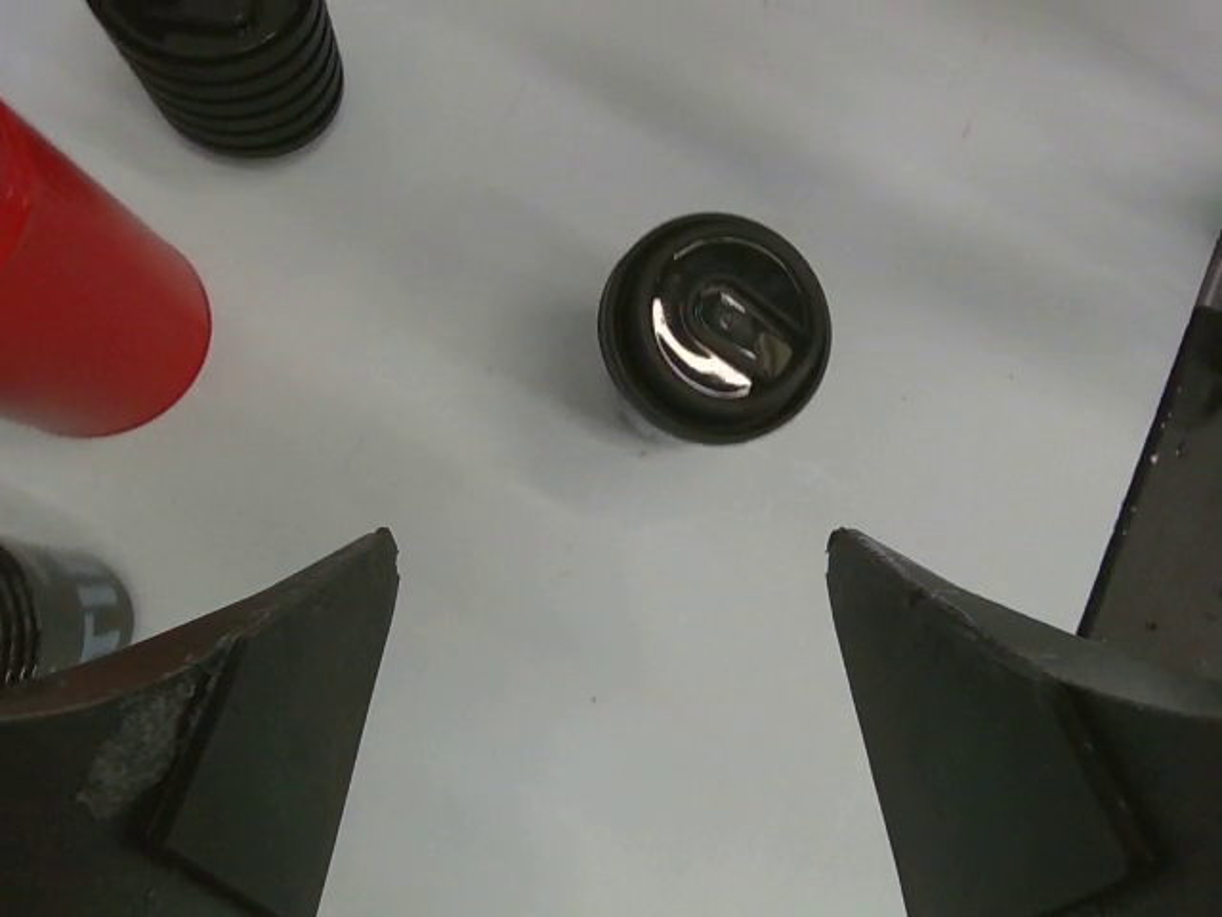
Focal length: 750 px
- Which horizontal direction in the camera image points from the red cup toward the black lid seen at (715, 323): right or left?
= right
- If the camera pans right, does the red cup leave the frame later or earlier than whatever is at the centre right now?
= earlier
